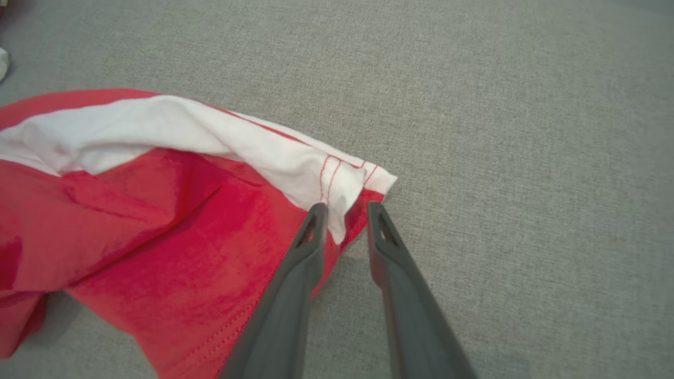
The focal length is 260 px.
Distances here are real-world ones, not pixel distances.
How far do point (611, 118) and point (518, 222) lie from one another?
4.12 inches

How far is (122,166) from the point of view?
0.118 metres

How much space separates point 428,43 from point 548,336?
19.9cm

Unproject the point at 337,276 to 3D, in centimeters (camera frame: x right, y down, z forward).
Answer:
(0.0, 5.0, 14.5)

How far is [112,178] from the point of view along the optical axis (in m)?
0.120

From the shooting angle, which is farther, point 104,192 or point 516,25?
point 516,25

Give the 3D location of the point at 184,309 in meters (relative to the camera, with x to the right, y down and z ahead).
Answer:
(-0.072, 0.058, 0.121)

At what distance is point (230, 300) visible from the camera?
12.3 cm

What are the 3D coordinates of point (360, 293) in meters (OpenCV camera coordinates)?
(0.013, 0.058, 0.142)

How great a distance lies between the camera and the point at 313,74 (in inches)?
7.23

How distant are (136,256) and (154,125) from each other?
0.072 m

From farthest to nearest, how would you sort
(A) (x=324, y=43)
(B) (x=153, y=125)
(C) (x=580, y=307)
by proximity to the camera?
1. (A) (x=324, y=43)
2. (C) (x=580, y=307)
3. (B) (x=153, y=125)

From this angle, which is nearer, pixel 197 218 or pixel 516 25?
pixel 197 218

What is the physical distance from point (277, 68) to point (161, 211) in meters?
0.123

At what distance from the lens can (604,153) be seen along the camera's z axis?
6.22 inches

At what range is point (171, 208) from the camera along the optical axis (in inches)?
5.13

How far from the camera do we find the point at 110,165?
116 mm

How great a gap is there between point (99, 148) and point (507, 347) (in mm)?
220

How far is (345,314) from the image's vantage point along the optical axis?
140 mm

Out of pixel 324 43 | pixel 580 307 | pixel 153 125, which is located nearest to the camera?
pixel 153 125

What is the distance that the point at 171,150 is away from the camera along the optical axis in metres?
0.121

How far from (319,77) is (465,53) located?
0.107 meters

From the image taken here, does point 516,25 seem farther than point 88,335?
Yes
